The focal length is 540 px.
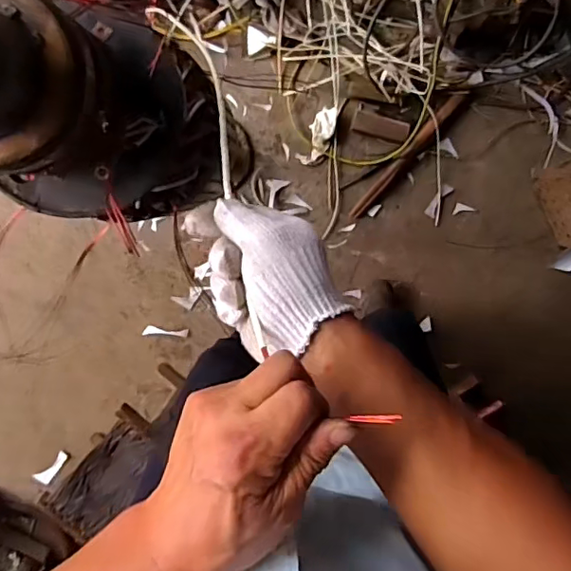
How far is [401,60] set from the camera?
116.5 cm

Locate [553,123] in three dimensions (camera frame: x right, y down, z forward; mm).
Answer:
(644, -390, 1230)

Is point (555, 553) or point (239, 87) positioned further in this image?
point (239, 87)

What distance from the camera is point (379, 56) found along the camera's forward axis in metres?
1.172

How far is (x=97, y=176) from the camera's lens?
0.521 m

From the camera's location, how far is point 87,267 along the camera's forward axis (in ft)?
4.297

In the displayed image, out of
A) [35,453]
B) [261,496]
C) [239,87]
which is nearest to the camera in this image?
[261,496]

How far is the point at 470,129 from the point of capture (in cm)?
125.3

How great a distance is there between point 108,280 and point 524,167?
3.357 ft

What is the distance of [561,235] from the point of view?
120.8 centimetres

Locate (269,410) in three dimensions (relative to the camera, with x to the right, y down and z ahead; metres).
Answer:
(-0.007, 0.062, 0.284)

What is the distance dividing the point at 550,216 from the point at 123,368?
1068mm

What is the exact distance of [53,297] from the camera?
4.335ft

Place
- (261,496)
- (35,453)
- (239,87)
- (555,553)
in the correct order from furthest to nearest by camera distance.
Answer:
(35,453) > (239,87) > (555,553) > (261,496)

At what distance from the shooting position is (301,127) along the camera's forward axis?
1.235 m

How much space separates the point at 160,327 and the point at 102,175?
2.757ft

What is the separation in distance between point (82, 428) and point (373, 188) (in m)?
0.889

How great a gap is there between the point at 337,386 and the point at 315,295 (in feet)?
0.194

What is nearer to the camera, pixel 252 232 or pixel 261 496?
pixel 261 496

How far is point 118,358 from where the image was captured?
4.409 ft

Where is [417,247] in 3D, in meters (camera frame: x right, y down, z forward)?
(0.322, -0.097, 1.287)

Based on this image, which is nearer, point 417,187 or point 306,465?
point 306,465

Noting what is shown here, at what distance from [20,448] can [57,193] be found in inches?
39.40
